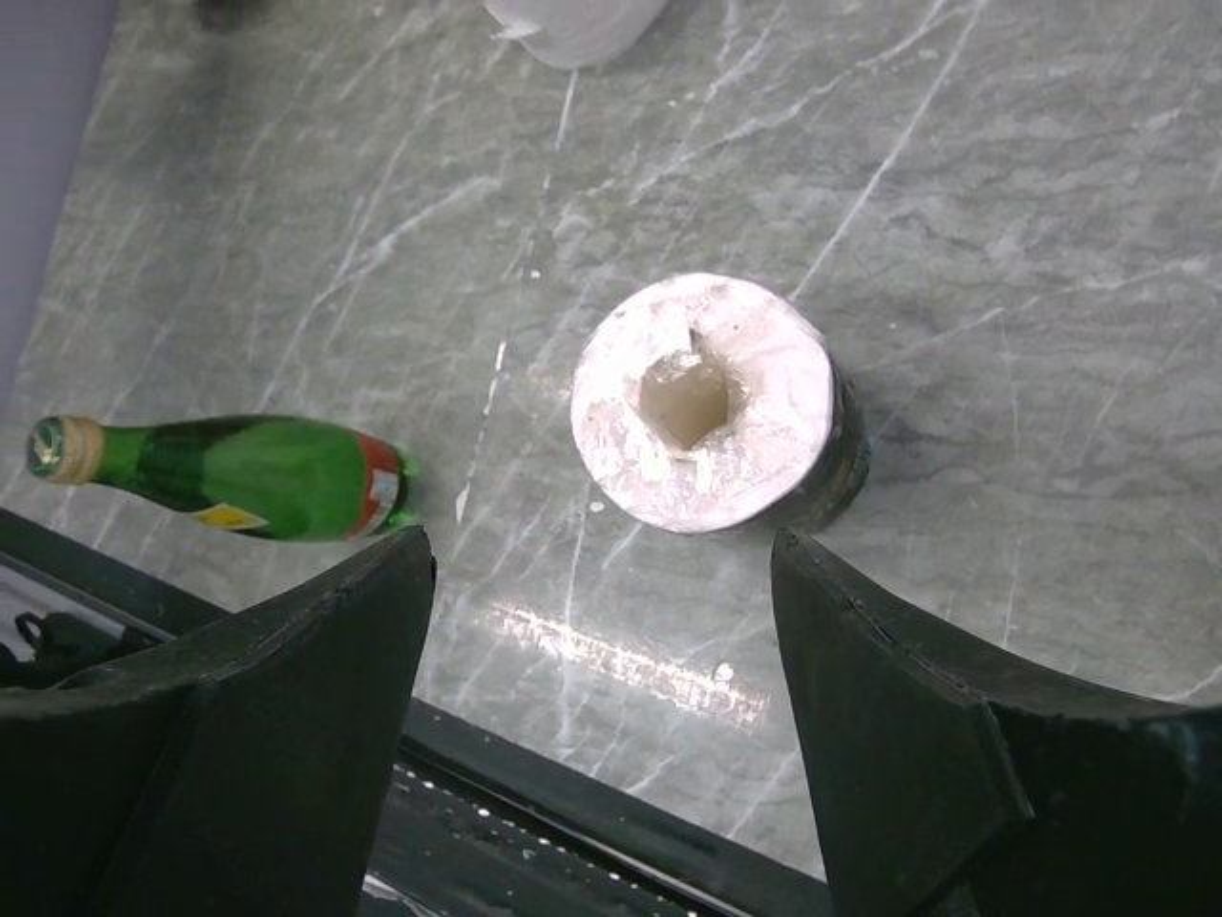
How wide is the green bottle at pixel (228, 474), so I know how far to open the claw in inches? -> 2.1
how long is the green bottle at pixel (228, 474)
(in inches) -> 7.4
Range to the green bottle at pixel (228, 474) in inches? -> 13.8
